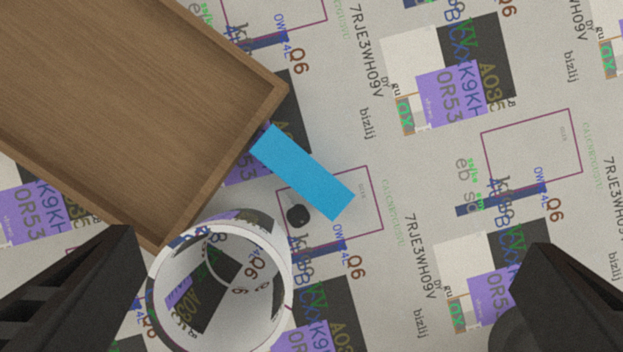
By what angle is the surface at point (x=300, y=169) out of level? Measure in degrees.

0

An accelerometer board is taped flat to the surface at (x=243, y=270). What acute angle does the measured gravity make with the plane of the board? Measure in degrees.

90

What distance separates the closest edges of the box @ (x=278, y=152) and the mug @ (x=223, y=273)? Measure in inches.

1.3

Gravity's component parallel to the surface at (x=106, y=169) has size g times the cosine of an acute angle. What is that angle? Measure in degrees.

90

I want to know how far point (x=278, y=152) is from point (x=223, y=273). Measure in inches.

5.2

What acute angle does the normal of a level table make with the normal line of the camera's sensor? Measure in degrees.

4

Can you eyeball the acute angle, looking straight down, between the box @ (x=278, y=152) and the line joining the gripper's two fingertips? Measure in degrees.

38

